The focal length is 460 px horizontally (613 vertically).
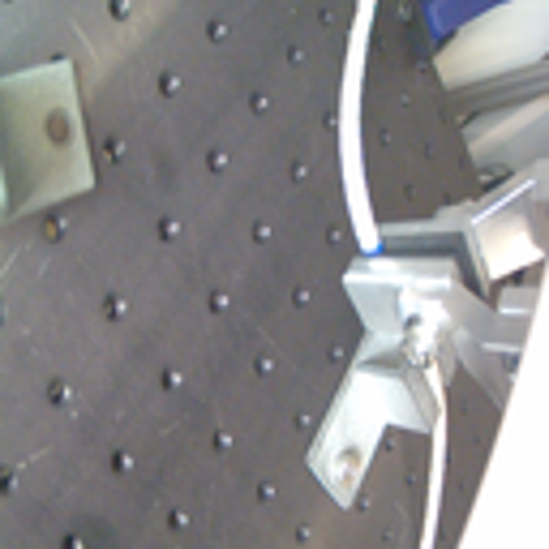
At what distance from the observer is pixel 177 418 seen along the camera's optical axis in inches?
5.51

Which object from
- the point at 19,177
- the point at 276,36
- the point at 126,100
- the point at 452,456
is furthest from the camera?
the point at 452,456

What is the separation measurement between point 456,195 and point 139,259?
0.18 meters

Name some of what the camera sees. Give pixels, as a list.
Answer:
- cord (353,152)

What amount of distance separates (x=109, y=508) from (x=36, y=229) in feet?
0.21

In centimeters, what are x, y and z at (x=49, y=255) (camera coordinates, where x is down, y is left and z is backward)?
(-0.5, 6.2, -11.8)

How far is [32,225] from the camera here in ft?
0.38

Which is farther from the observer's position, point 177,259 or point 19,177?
point 177,259

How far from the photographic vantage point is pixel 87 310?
0.12 metres

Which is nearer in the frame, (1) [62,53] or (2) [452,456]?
(1) [62,53]

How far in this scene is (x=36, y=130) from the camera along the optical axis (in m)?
0.11

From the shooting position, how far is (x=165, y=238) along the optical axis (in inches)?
5.65

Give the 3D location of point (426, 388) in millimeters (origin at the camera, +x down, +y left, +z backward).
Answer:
(32, -61, -171)

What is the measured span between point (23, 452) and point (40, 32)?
0.09 metres

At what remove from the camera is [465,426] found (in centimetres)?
24.4

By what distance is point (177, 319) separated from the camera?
14.1 cm

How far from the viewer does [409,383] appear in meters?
0.16

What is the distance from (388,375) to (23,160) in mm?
136
